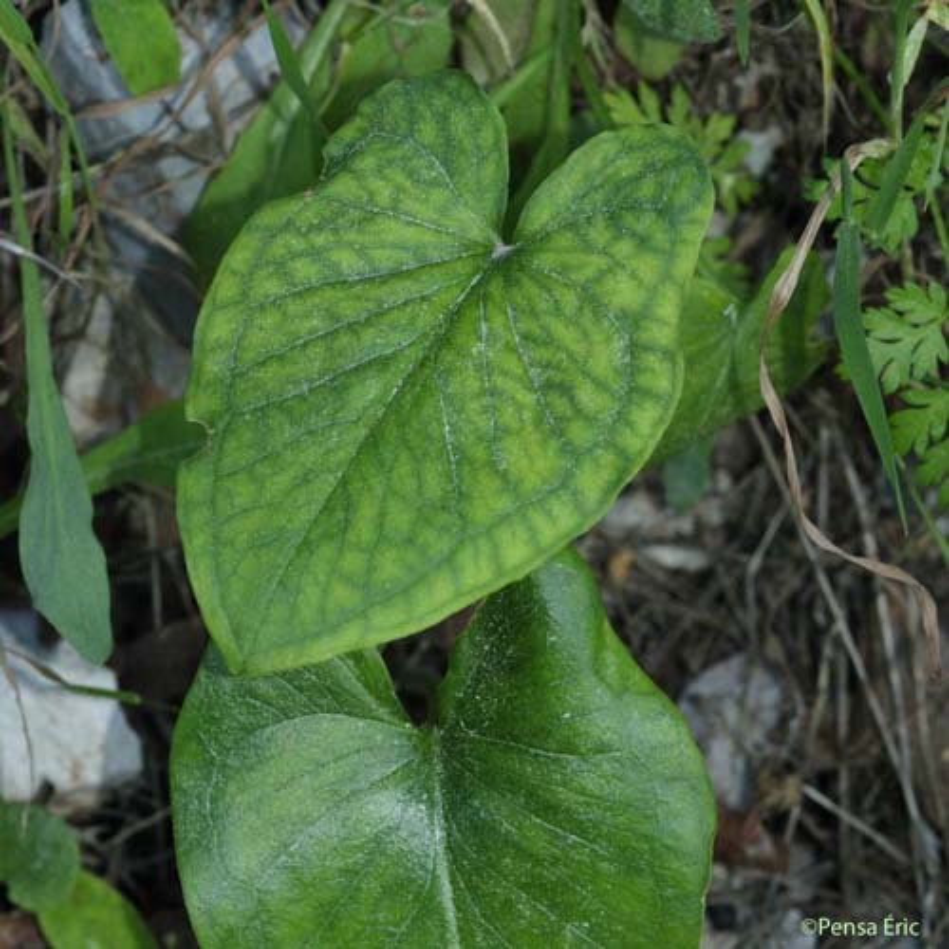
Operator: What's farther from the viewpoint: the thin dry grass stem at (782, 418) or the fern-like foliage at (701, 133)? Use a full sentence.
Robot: Comparing how far the thin dry grass stem at (782, 418) and the fern-like foliage at (701, 133) are from the camera, the farther is the fern-like foliage.
